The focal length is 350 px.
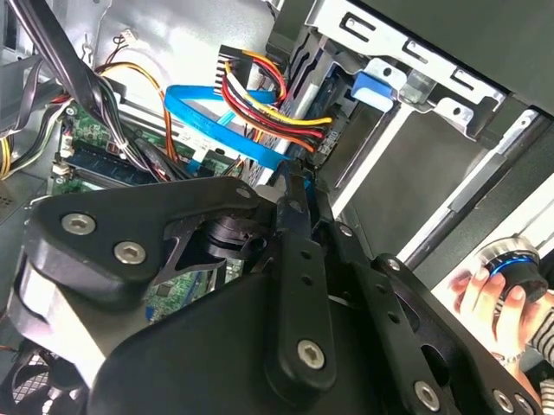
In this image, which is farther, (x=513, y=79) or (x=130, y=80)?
(x=130, y=80)

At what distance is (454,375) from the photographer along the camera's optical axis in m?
0.09

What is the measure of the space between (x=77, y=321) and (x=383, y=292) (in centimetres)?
7.2

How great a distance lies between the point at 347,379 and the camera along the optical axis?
0.07 metres

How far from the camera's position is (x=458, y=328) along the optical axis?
0.10 m

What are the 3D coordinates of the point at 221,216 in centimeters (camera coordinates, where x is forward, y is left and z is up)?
(10.2, 1.6, -0.3)

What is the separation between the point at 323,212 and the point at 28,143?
11.72 inches

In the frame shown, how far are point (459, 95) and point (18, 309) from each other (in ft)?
0.53

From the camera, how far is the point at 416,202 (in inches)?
8.32

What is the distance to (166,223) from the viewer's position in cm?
8.3

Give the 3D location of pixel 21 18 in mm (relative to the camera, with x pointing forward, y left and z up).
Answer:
(147, 110, 81)

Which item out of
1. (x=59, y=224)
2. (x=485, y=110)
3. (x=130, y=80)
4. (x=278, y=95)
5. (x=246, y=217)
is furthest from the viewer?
(x=130, y=80)

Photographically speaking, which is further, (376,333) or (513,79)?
(513,79)

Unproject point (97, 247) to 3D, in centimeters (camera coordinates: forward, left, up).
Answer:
(6.7, 3.5, -0.8)

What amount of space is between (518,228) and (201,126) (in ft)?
1.28

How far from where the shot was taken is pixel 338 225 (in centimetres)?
12.9

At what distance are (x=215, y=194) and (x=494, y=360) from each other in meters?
0.09

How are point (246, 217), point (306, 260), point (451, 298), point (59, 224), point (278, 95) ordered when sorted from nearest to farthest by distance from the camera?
point (59, 224)
point (306, 260)
point (246, 217)
point (278, 95)
point (451, 298)

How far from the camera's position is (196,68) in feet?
0.92

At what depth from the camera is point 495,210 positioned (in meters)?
0.15

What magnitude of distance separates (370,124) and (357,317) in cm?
9.4

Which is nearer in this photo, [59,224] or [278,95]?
[59,224]

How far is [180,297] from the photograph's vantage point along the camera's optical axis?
0.41 meters
